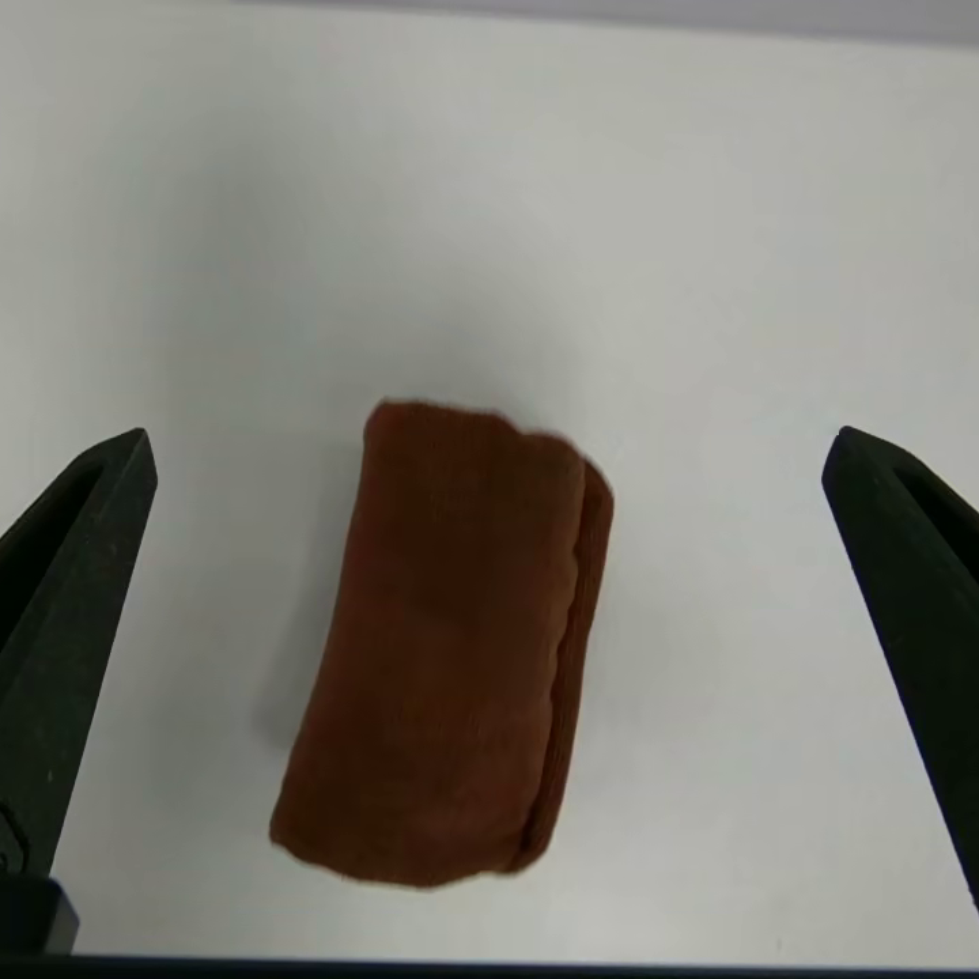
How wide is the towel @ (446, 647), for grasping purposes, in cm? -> I'd estimate 7.4 cm.
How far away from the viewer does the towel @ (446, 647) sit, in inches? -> I'd estimate 8.9 in.
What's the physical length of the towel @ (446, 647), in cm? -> Looks like 12.5 cm.
